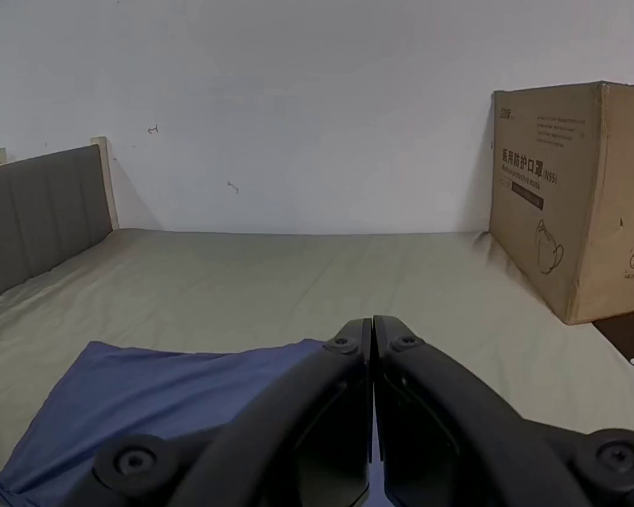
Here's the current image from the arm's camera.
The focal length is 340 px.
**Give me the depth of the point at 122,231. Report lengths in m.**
1.334m

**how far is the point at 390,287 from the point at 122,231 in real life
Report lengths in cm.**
113.4cm

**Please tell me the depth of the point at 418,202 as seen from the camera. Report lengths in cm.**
114.6cm

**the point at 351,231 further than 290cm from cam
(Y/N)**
N

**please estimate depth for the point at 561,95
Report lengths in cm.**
53.1cm

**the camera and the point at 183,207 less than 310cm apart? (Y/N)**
Y

